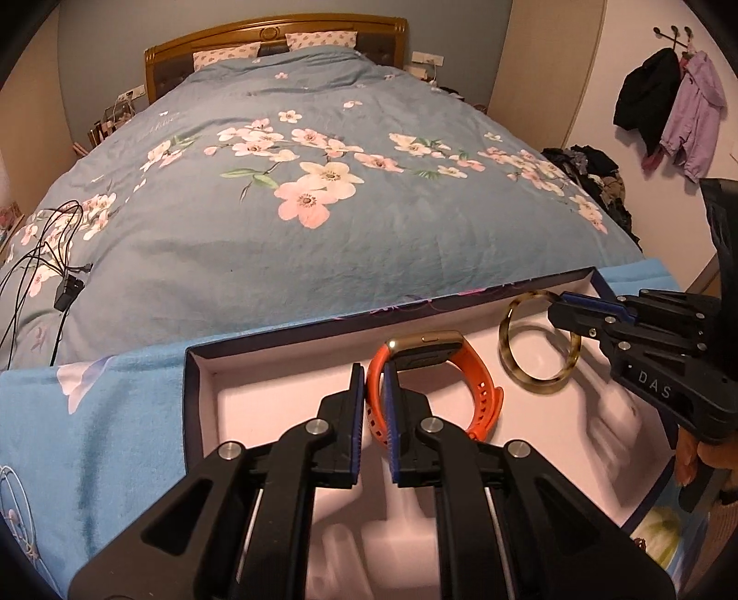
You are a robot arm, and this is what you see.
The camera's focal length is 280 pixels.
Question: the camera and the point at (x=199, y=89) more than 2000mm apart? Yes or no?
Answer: no

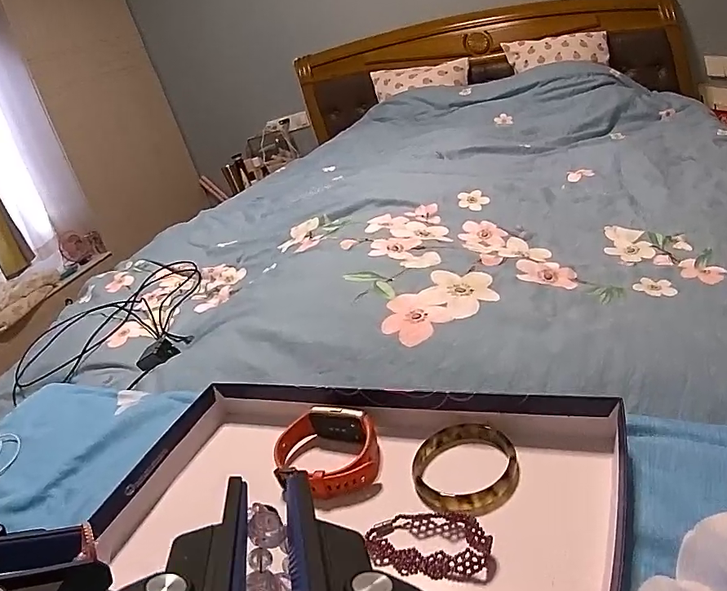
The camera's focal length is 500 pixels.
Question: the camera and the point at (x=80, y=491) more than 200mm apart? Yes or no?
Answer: yes

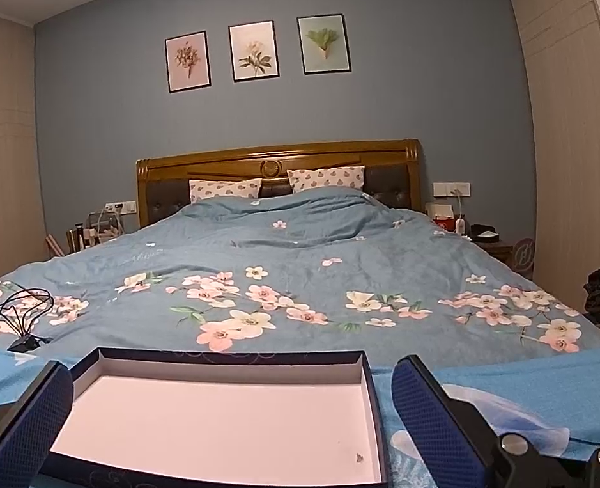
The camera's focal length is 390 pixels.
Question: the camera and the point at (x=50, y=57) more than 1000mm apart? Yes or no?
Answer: yes

